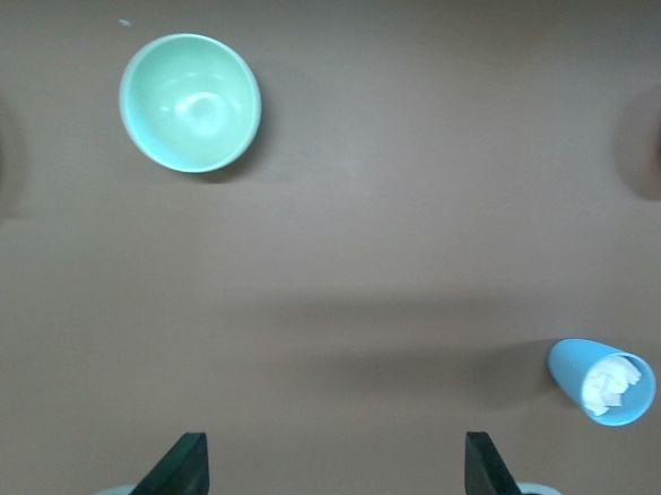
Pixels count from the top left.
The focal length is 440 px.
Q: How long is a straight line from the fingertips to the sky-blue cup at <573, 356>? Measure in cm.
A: Looks like 41.0 centimeters.
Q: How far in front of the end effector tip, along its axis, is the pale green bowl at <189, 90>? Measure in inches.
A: The pale green bowl at <189, 90>: 12.9 inches.
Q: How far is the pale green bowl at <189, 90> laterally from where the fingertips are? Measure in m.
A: Maybe 0.181 meters to the left.
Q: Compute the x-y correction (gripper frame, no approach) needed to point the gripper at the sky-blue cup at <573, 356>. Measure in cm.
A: It's 24.5 centimeters to the right and 5.7 centimeters down.
